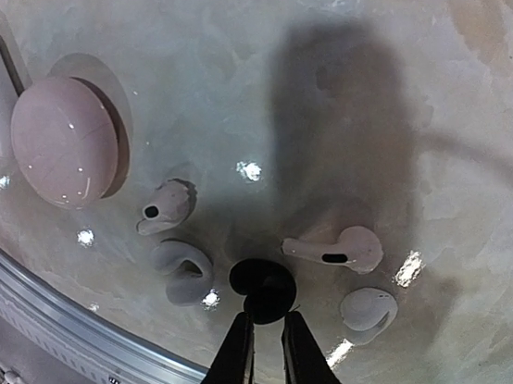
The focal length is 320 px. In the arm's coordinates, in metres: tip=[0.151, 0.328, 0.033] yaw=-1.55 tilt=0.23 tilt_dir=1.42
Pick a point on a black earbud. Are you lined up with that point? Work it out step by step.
Black earbud: at (261, 280)
Going straight down, the gripper lands at: (276, 295)
Offset right in the picture ~ -0.006 m
Offset up in the picture ~ 0.005 m
Picture right, in the arm's axes = (cos(yaw), sin(yaw)) = (cos(-1.55), sin(-1.55)) = (0.021, -1.000)
Picture up, in the arm's axes = (-sin(yaw), cos(yaw)) = (1.000, 0.021)
Move = offset right * picture right + offset up * picture up = -0.006 * (0.021, -1.000) + 0.005 * (1.000, 0.021) = (0.005, 0.006) m
Target = tip + move = (0.151, 0.328) + (0.005, 0.006) = (0.156, 0.334) m
Distance to move = sqrt(0.005**2 + 0.006**2) = 0.008 m
Lined up (within 0.02 m)? 0.008 < 0.02, so yes
